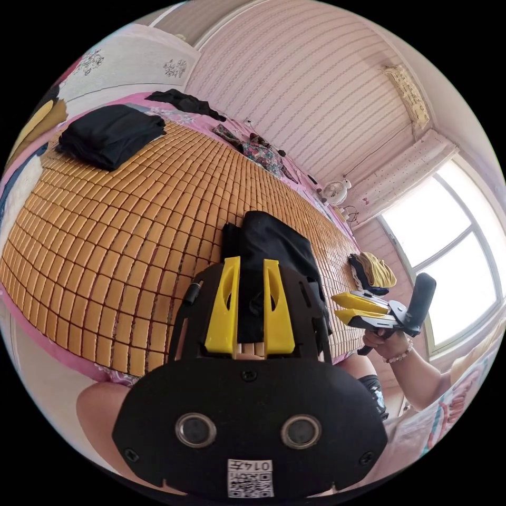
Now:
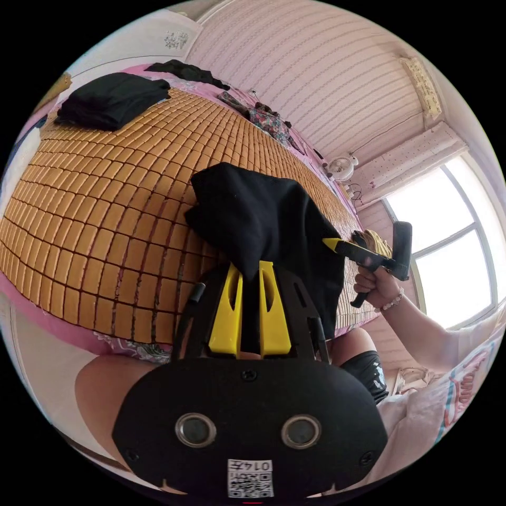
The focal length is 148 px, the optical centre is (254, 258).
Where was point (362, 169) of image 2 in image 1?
[356, 189]
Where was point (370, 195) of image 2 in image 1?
[365, 214]
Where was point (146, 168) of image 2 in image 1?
[139, 214]
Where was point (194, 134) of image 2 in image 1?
[186, 175]
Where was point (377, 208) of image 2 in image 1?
[373, 226]
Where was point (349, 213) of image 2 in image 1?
[345, 236]
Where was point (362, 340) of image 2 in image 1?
[362, 365]
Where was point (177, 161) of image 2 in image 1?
[169, 205]
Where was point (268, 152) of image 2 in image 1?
[259, 186]
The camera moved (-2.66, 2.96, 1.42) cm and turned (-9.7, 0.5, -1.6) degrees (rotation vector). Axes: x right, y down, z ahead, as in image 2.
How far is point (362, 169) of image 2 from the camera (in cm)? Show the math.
Same point in image 1: (356, 189)
Lens distortion: too large to triangulate
Depth by eye ~ 163.5 cm
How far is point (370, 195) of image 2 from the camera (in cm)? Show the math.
Same point in image 1: (365, 214)
Lens distortion: too large to triangulate
Depth by eye ~ 150.3 cm
